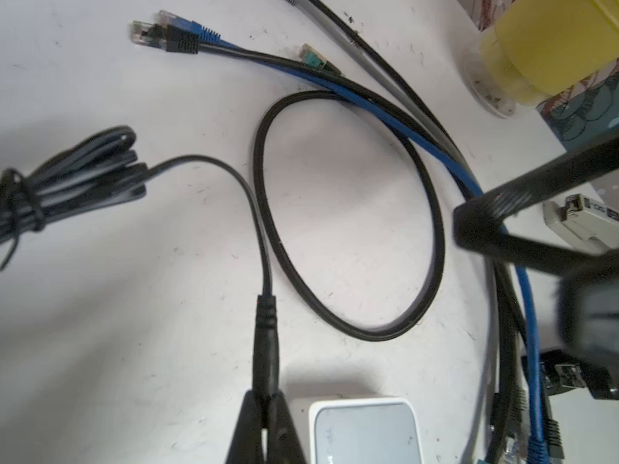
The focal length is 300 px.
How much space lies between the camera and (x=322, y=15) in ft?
1.003

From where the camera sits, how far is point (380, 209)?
0.836ft

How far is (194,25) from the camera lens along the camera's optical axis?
0.205 m

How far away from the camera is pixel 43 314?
11.7 centimetres

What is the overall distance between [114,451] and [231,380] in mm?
57

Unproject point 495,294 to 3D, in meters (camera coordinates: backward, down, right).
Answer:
(-0.295, 0.051, 0.159)

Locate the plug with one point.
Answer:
(265, 336)

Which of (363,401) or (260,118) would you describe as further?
(260,118)

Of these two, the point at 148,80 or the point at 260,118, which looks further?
the point at 260,118

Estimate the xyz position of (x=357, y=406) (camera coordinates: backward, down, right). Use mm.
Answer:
(-164, 85, 23)

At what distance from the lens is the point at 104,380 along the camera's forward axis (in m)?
0.123

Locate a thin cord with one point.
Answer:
(201, 157)

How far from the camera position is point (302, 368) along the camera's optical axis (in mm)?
177

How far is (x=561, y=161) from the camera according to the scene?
11.5 centimetres

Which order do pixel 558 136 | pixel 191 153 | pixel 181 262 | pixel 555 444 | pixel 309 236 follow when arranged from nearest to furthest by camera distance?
1. pixel 181 262
2. pixel 191 153
3. pixel 309 236
4. pixel 555 444
5. pixel 558 136

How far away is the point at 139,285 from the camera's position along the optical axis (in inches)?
5.60

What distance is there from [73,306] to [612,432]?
1.429ft

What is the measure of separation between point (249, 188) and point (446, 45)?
14.49 inches

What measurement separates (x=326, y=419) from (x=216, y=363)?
6.0 cm
